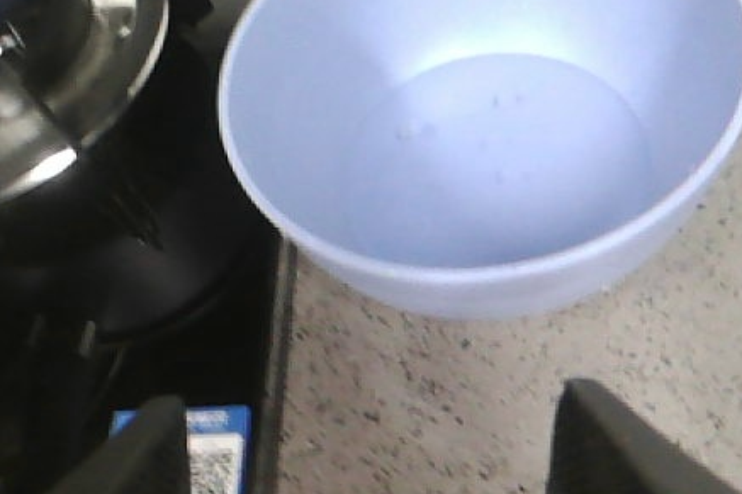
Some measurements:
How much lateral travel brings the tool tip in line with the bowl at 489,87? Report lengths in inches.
Right: 1.8 in
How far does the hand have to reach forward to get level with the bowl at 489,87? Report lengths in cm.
About 20.8 cm
